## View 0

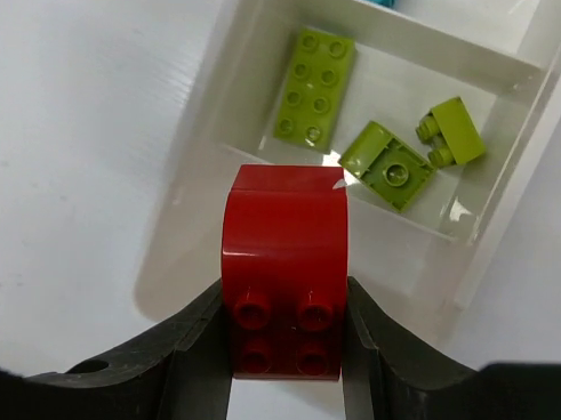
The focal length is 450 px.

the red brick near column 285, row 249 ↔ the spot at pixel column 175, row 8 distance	0.24 metres
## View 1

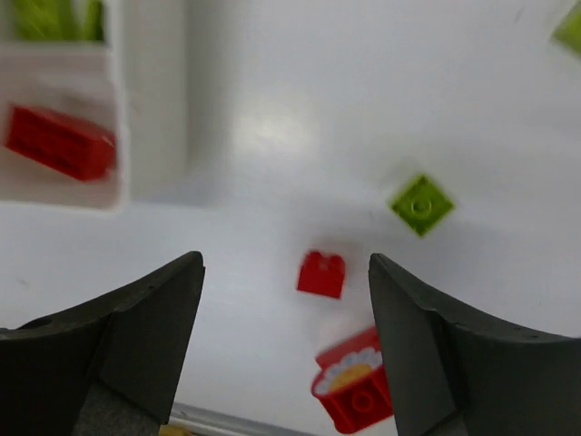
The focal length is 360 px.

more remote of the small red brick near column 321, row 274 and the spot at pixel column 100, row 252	the spot at pixel column 100, row 252
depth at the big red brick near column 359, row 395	0.23 metres
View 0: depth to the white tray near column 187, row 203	0.23 metres
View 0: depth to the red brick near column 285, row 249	0.12 metres
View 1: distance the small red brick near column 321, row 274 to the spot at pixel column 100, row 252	0.19 metres
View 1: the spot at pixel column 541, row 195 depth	0.25 metres
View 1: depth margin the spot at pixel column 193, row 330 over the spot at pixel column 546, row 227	0.05 metres
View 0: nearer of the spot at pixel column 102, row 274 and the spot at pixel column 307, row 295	the spot at pixel column 307, row 295
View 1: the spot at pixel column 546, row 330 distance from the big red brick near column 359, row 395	0.15 metres
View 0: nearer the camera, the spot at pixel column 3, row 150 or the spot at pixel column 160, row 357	the spot at pixel column 160, row 357
